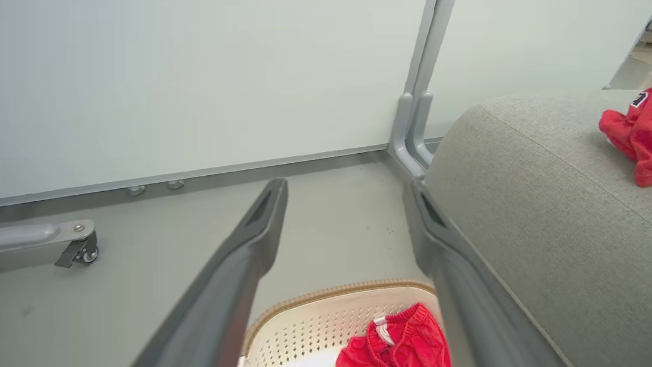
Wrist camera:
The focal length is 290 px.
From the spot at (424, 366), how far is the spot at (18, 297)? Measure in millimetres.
681mm
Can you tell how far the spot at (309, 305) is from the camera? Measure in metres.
0.397m
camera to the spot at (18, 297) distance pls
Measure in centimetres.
49.8cm
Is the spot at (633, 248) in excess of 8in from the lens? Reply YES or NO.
YES
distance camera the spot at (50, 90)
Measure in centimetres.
47.9cm
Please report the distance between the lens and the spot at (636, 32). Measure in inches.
36.4in
